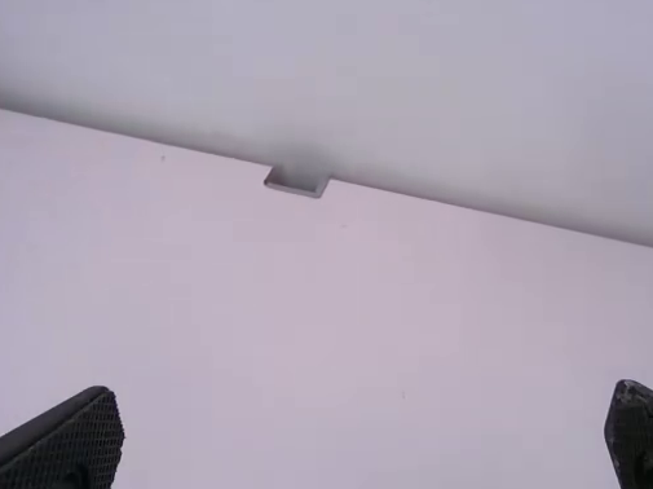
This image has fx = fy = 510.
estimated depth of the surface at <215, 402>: 390 millimeters
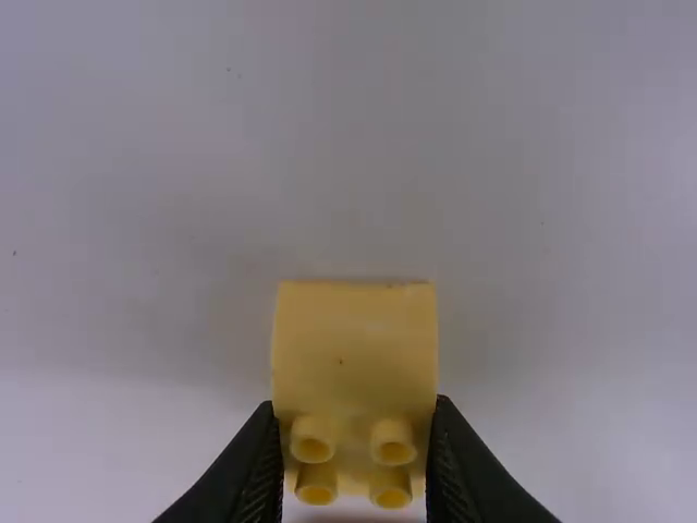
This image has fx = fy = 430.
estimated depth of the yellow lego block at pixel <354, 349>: 85 millimeters
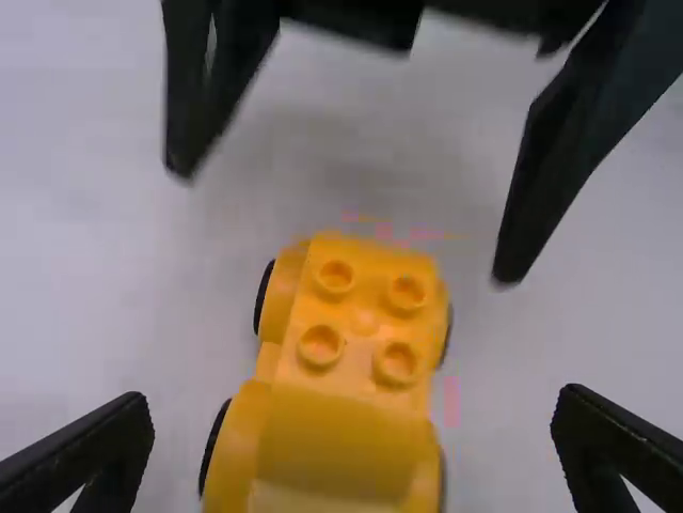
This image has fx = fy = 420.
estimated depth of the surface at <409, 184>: 200 millimeters
